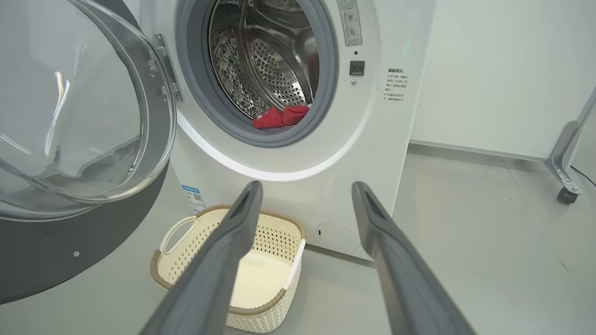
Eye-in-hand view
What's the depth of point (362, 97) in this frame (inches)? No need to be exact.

14

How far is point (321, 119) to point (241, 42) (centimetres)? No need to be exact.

48

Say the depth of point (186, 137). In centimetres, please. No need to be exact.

51

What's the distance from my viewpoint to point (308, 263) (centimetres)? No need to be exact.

56

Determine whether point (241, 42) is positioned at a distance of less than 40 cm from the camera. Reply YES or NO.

NO

